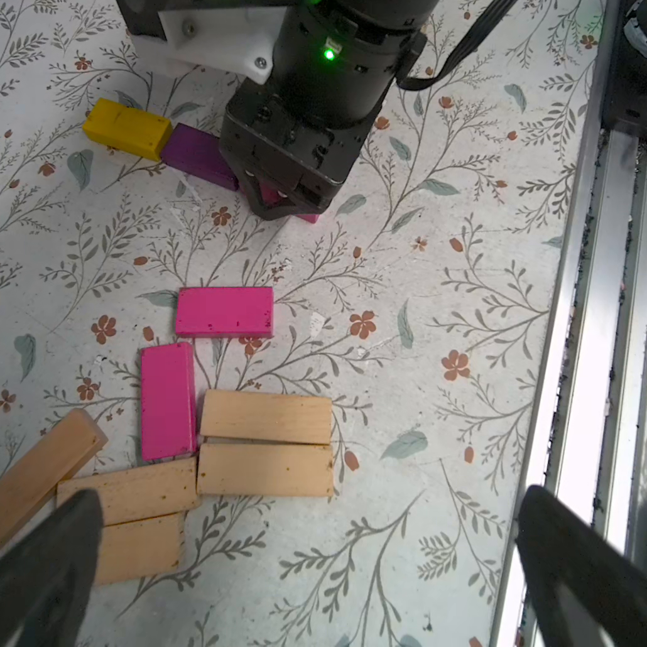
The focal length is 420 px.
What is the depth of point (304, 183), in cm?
20.7
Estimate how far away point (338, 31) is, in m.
0.16
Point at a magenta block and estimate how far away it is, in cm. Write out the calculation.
Location: (166, 362)
Opposite edges: (141, 402), (195, 401)
Apparent size = √((195 − 141)² + (402 − 401)²) = 54 px
Real size ≈ 3.1 cm
Depth = focal length × real size / apparent size = 420 × 3.1 / 54 = 24.1 cm
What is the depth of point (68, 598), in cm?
8.3
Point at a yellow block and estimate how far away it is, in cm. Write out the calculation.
Location: (120, 127)
Opposite edges: (88, 117), (166, 141)
Apparent size = √((166 − 88)² + (141 − 117)²) = 82 px
Real size ≈ 6.3 cm
Depth = focal length × real size / apparent size = 420 × 6.3 / 82 = 32.3 cm
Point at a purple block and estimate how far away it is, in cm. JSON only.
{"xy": [191, 153], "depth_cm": 30.4}
